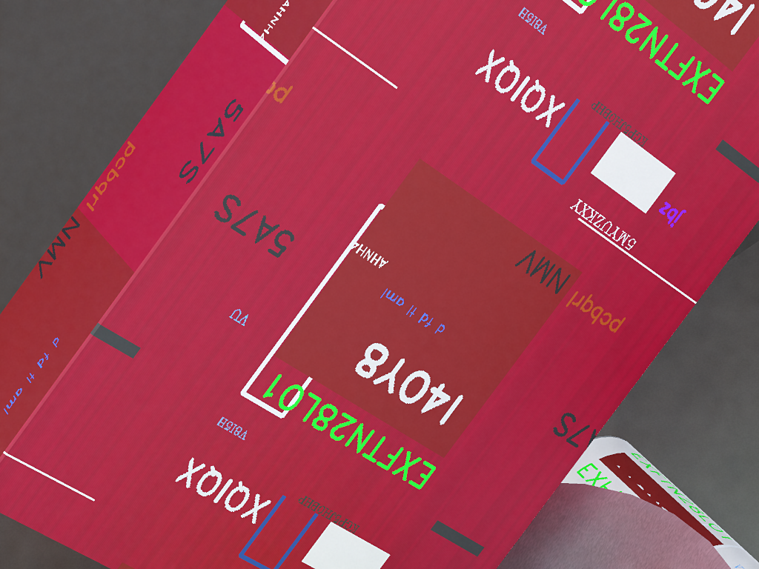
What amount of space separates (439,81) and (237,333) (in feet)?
0.345

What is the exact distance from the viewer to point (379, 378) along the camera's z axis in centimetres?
84.8

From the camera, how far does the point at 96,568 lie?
1066 millimetres

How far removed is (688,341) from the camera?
118.4cm

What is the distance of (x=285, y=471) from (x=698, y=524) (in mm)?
250

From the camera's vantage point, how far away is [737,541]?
1.104m

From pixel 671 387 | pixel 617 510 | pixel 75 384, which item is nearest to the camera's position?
pixel 75 384

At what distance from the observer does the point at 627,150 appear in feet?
2.802

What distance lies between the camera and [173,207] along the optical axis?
0.792 metres

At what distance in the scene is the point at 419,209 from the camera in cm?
82.7

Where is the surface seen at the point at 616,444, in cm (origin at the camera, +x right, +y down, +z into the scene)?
(10.1, 6.9, 107.0)

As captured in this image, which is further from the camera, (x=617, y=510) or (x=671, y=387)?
(x=671, y=387)

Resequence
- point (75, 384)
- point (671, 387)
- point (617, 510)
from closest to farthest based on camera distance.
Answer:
1. point (75, 384)
2. point (617, 510)
3. point (671, 387)

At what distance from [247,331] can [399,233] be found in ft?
0.198

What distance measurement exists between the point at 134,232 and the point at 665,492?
0.332 m

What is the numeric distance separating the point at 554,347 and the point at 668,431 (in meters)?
0.289

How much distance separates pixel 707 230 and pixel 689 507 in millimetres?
196

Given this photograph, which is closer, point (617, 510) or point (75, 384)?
point (75, 384)

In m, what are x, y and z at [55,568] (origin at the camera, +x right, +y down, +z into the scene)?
(-0.136, 0.119, 1.050)

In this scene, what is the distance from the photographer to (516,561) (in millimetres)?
933

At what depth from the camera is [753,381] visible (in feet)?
3.810

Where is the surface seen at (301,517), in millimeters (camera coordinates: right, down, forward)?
(-27, 80, 858)

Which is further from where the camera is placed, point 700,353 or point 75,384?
point 700,353
